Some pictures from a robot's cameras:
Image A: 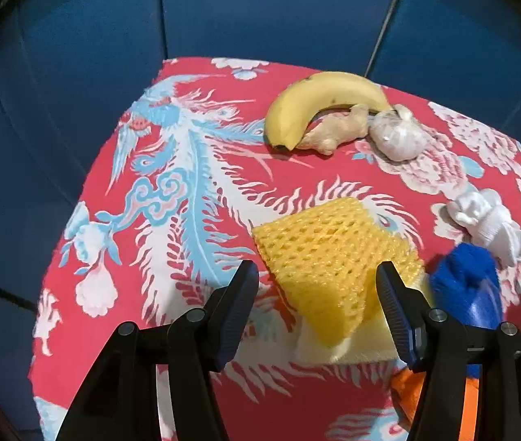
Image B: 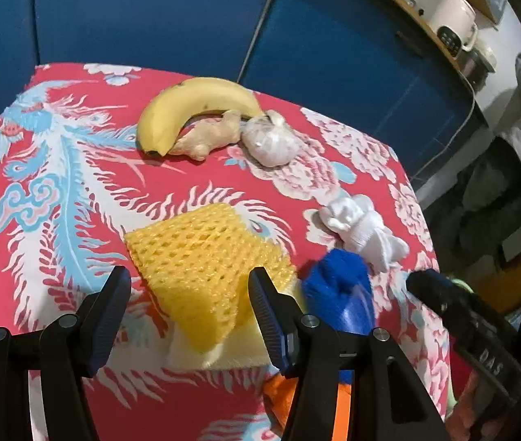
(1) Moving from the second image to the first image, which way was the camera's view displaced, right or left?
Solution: Left.
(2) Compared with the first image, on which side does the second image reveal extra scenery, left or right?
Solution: Right.
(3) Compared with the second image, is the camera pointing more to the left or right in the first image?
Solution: Left.
